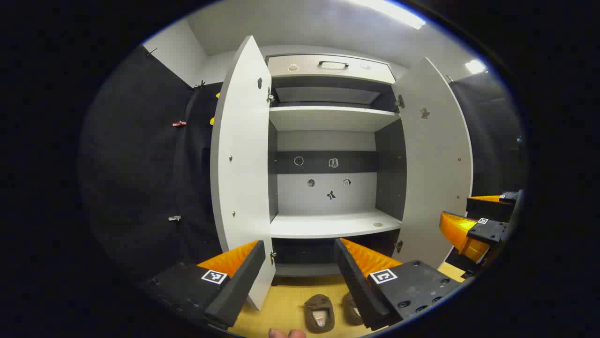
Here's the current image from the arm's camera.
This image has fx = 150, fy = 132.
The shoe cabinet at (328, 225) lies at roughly 0.486 metres from the camera.
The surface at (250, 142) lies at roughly 0.306 metres from the camera.
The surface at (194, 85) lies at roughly 0.878 metres from the camera.
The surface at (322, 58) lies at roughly 0.441 metres from the camera.
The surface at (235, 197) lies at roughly 0.226 metres from the camera.
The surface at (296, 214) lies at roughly 0.640 metres from the camera.
